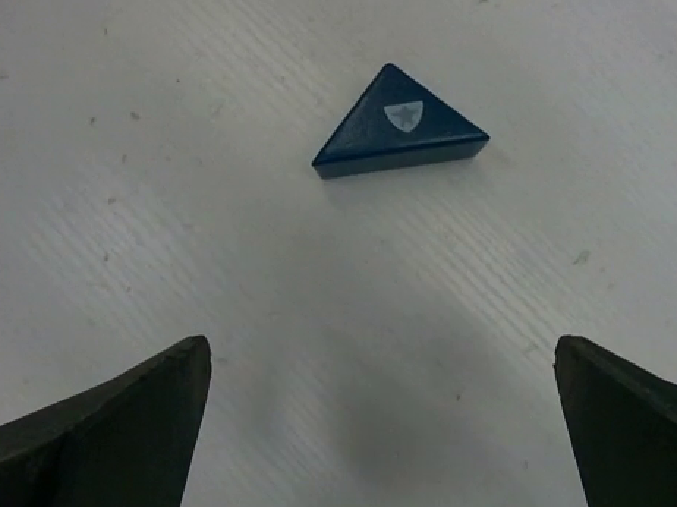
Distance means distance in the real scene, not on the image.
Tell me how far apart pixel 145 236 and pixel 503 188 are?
129 millimetres

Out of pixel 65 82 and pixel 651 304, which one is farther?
pixel 65 82

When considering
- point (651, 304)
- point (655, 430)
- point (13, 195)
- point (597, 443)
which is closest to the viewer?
point (655, 430)

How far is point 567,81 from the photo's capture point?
20.3 centimetres

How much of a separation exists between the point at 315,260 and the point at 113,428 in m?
0.11

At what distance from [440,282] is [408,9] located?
0.10m

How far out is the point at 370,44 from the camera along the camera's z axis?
8.24 inches

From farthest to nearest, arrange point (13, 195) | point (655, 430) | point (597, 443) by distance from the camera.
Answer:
point (13, 195), point (597, 443), point (655, 430)

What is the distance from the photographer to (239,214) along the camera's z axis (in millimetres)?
209

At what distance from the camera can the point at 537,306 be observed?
199mm

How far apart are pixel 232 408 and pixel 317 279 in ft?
0.18

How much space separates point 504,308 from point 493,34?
9.9 centimetres

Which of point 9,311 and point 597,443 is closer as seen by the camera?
point 597,443

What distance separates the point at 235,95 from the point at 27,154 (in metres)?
0.08

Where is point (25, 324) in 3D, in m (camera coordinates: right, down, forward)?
(-0.111, 0.025, 0.213)

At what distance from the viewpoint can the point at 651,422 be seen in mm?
91

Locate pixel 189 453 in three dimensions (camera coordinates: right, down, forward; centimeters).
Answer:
(-3.5, 4.7, 13.7)

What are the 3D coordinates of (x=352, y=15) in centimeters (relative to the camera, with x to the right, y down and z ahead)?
(0.5, -8.6, 21.0)

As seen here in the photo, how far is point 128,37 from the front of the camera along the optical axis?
0.22 m

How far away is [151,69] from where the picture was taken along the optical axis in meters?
0.21

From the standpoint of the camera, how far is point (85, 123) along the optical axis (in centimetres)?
21.6

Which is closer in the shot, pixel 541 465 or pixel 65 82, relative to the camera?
pixel 541 465

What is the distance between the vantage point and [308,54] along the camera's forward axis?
21.1 centimetres
